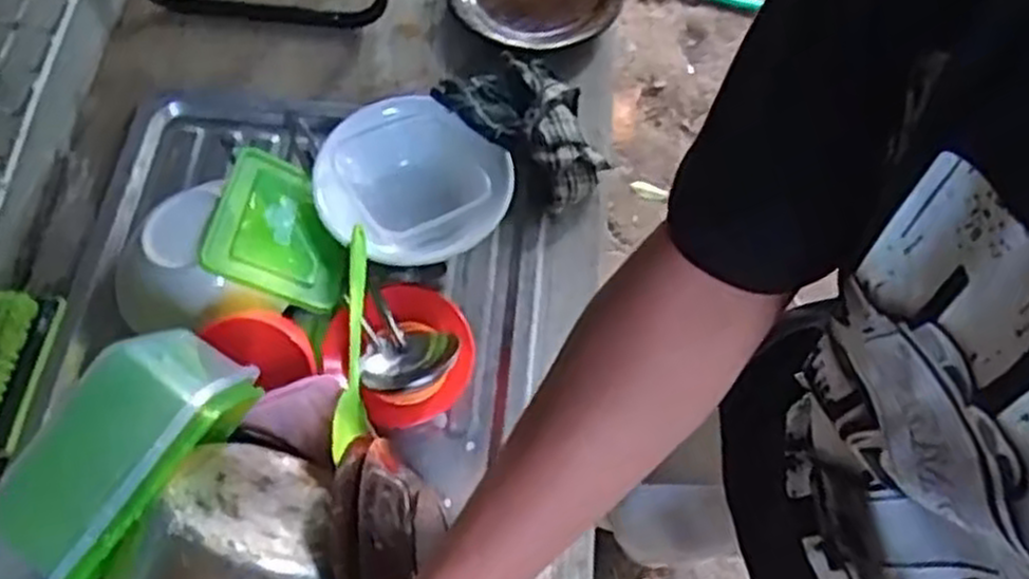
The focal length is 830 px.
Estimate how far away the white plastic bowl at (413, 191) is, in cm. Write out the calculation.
Edges: (311, 180), (515, 180)
Physical size ≈ 18.5 cm
Size in pixels = 515 - 311 = 204 px
Distance = focal length * physical size / size in pixels = 830 * 18.5 / 204 = 75.3 cm
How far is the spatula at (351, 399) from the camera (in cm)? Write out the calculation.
Edges: (361, 226), (338, 465)
Physical size ≈ 19.0 cm
Size in pixels = sqrt((361 - 338)^2 + (465 - 226)^2) = 240 px
Distance = focal length * physical size / size in pixels = 830 * 19.0 / 240 = 65.7 cm
